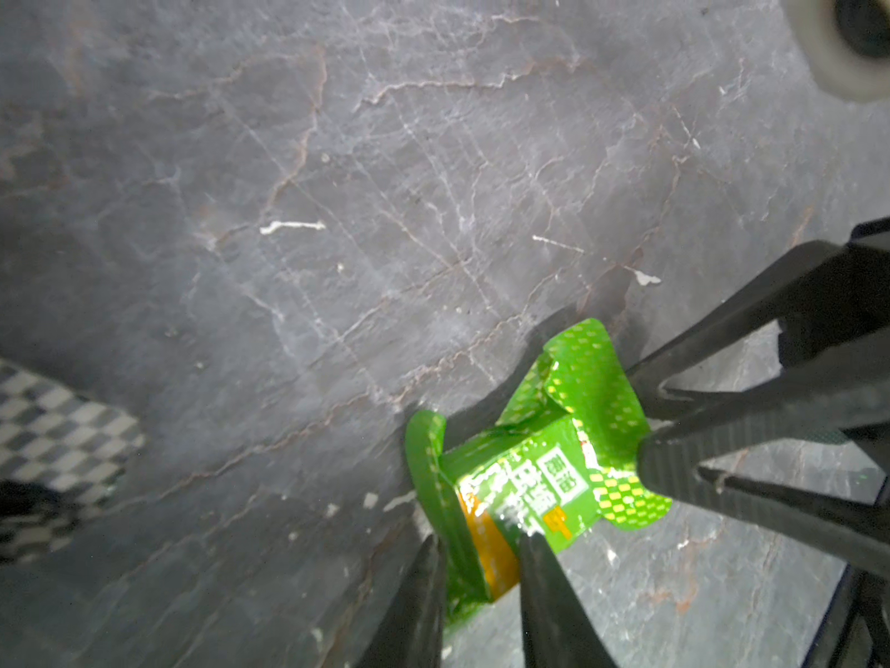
Up or down in the image to point at the bright green cookie packet located at (542, 474)?
=> Up.
You're looking through the wrist camera. How would you move to aim straight at the black checkered packet located at (41, 446)? Round it.
=> Left by 3 inches / up by 2 inches.
Guess how far the bright green cookie packet located at (542, 474) is from the lens. Round it.
=> 4 inches.
